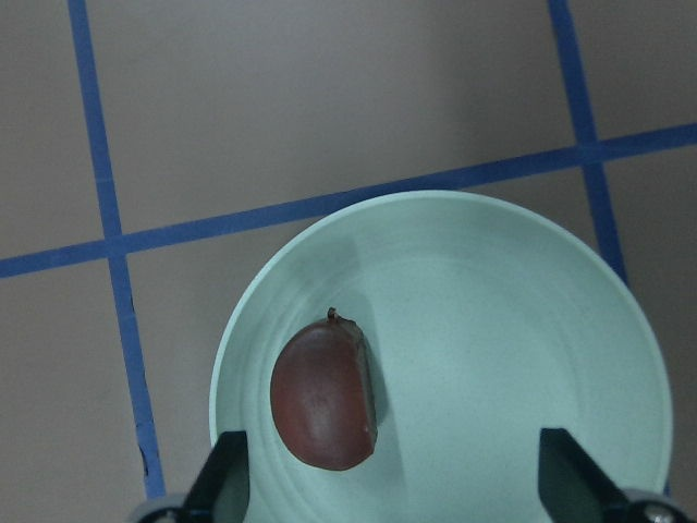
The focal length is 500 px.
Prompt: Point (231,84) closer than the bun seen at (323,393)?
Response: No

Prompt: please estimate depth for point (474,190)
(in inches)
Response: Estimated at 9.6 inches.

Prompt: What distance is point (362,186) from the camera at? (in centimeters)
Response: The depth is 24.8 centimeters.

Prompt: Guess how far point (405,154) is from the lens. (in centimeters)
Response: Looks like 24.7 centimeters.

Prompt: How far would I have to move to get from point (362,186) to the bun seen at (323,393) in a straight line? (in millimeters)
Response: Around 101 millimeters.

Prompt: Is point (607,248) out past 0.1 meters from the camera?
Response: Yes

